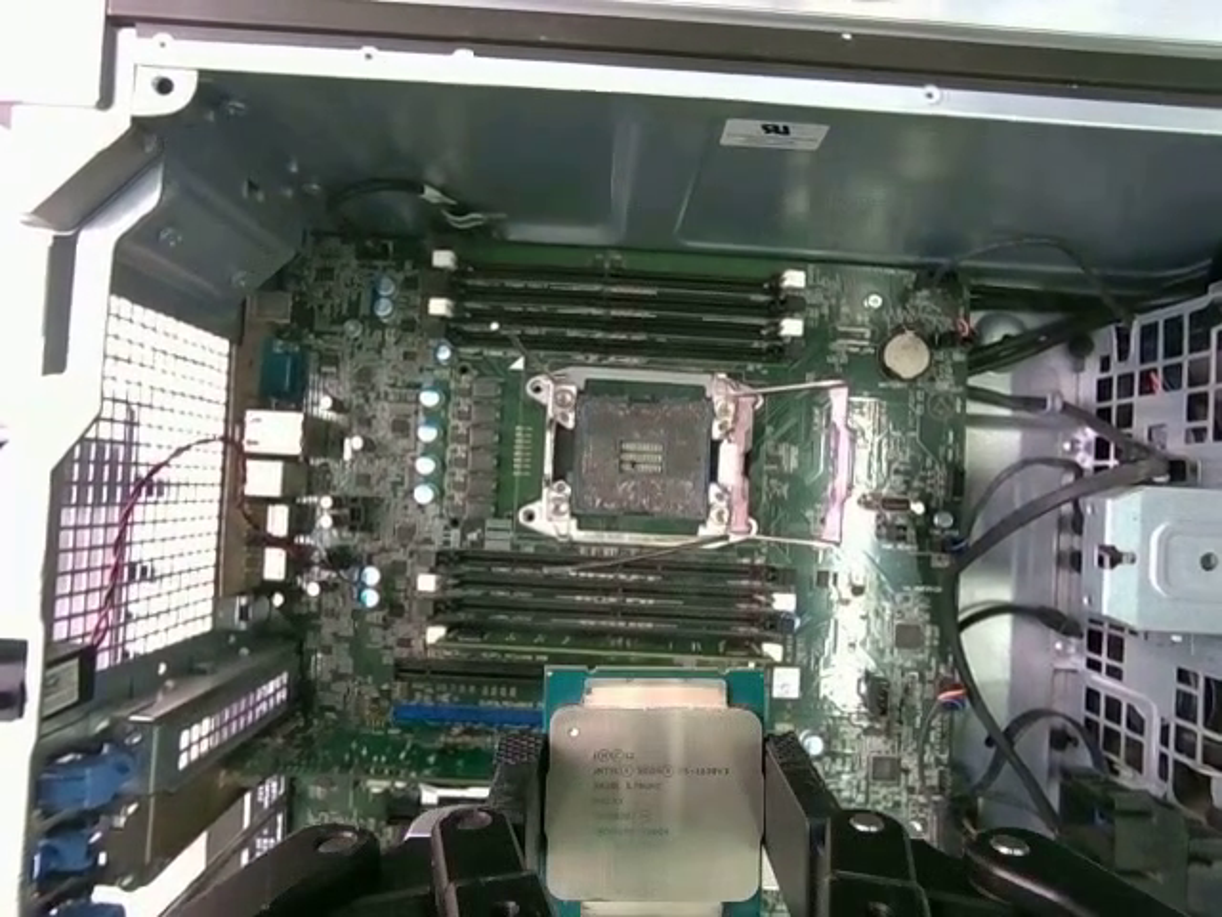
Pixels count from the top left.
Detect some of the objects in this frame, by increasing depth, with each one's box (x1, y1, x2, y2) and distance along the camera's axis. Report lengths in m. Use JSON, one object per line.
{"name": "metal CPU socket", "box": [544, 705, 764, 902], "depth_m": 0.149}
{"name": "red wire", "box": [90, 436, 296, 648], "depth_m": 0.215}
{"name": "black cable", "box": [957, 458, 1167, 573], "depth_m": 0.261}
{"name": "black cable", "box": [964, 709, 1107, 797], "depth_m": 0.319}
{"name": "black cable", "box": [966, 386, 1159, 457], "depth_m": 0.319}
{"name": "black cable", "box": [936, 602, 1060, 835], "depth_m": 0.323}
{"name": "black RAM slot", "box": [432, 609, 789, 642], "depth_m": 0.324}
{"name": "black RAM slot", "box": [435, 594, 794, 632], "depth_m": 0.324}
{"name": "green computer motherboard", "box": [246, 237, 966, 841], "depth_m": 0.325}
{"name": "black RAM slot", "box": [447, 569, 769, 608], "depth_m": 0.326}
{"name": "metal CPU socket", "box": [571, 397, 712, 522], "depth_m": 0.328}
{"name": "black RAM slot", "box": [449, 329, 789, 367], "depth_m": 0.329}
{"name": "black RAM slot", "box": [449, 311, 781, 344], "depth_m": 0.329}
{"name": "black RAM slot", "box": [453, 264, 777, 298], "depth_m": 0.329}
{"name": "black RAM slot", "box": [458, 288, 787, 323], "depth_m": 0.330}
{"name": "black cable", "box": [959, 602, 1085, 638], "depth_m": 0.337}

